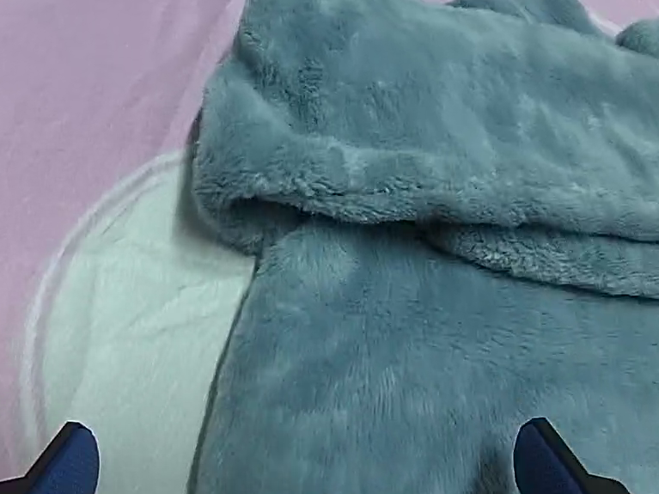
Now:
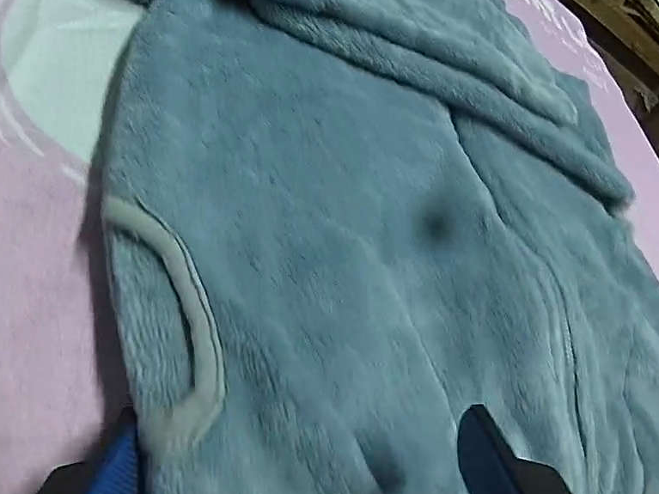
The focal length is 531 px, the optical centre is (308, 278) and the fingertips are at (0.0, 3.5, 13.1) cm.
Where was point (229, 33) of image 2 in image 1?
[381, 302]
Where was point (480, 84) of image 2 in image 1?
out of view
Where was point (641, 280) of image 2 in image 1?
out of view
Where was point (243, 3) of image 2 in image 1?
[401, 229]
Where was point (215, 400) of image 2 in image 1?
out of view
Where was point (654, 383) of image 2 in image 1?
out of view
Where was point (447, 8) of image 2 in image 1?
out of view
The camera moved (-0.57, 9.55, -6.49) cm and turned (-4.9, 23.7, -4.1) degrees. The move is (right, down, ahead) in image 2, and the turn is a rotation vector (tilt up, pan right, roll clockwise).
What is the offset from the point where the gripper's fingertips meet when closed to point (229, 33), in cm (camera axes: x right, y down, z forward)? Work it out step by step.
In image 1: (381, 302)
Lens distortion: too large to triangulate
Depth by eye ≈ 19.4 cm
Right of the camera ≈ -3.1 cm
Down from the camera ≈ -9.8 cm
From the fingertips = (right, down, depth) - fingertips = (-3.1, -9.8, 19.4) - (0.0, 3.5, 13.1) = (-3.1, -13.3, 6.3) cm
Between the fingers? no
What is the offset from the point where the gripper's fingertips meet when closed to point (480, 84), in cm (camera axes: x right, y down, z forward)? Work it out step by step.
In image 1: out of view, so can't triangulate
Depth by eye ≈ 26.2 cm
Right of the camera ≈ 9.3 cm
Down from the camera ≈ -10.4 cm
From the fingertips = (right, down, depth) - fingertips = (9.3, -10.4, 26.2) - (0.0, 3.5, 13.1) = (9.3, -13.9, 13.1) cm
Between the fingers? no
